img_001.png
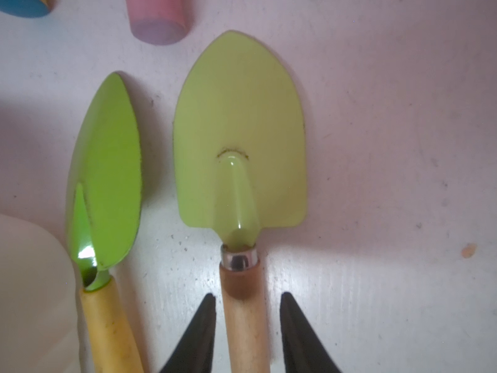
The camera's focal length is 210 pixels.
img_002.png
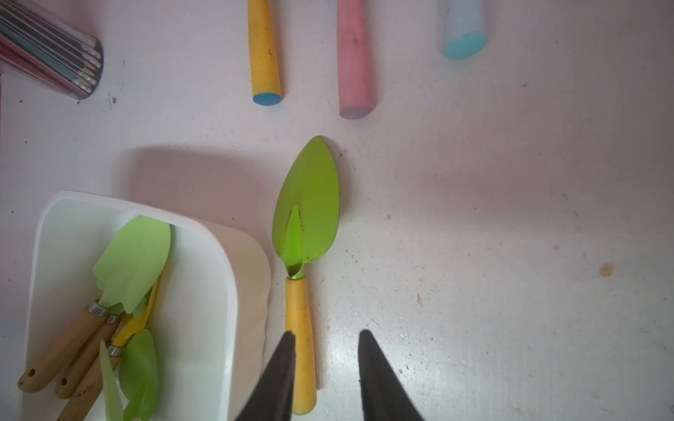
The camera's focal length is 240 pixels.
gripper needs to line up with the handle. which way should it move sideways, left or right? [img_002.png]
Left
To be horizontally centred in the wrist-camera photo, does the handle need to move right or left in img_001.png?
Right
